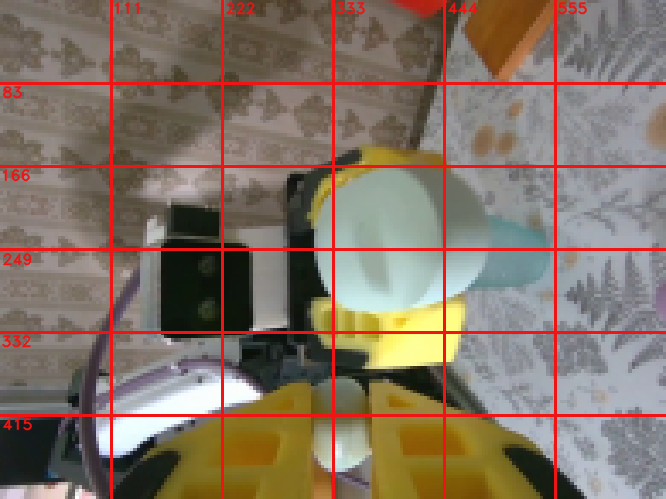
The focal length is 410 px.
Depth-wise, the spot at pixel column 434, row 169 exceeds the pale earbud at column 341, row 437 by 2.9 cm.
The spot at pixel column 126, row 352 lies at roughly 72.9 cm from the camera.
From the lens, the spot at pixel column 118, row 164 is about 60.2 cm away.
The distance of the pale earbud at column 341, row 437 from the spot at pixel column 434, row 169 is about 7.3 cm.
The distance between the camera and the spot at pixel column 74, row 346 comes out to 69.4 cm.
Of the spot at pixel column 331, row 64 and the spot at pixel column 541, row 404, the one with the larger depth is the spot at pixel column 331, row 64.
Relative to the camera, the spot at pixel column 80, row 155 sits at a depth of 58.3 cm.
